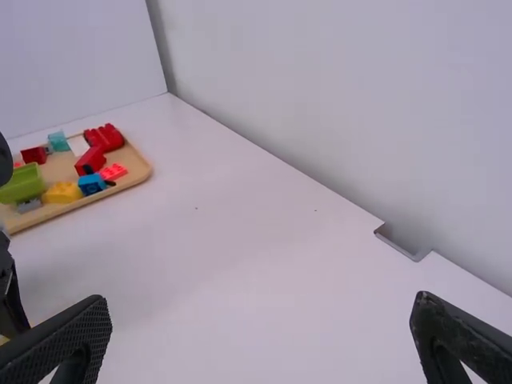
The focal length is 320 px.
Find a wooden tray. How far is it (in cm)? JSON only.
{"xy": [58, 168], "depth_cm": 58.5}
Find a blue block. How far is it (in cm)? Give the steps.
Location: (91, 184)
Endpoints: (80, 188), (102, 179)
Size in the image = √((102 - 80)² + (188 - 179)²) = 24 px
Physical size ≈ 3.6 cm
Distance = focal length × physical size / size in the image = 320 × 3.6 / 24 = 48.0 cm
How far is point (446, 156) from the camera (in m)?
0.34
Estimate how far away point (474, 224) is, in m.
0.34
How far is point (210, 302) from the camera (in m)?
0.34
